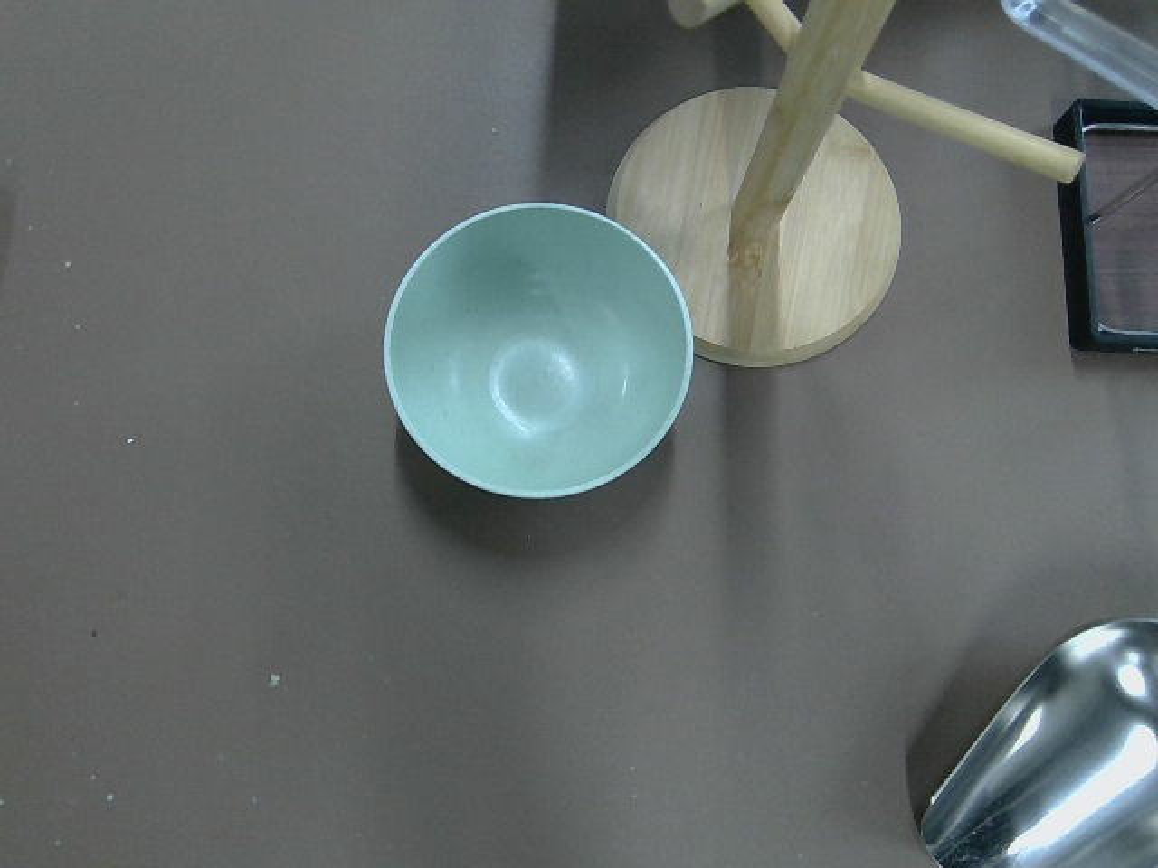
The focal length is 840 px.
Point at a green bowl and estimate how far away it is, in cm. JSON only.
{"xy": [536, 348], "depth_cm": 41.4}
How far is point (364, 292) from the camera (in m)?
0.429
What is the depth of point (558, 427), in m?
0.406
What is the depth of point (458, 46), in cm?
45.7
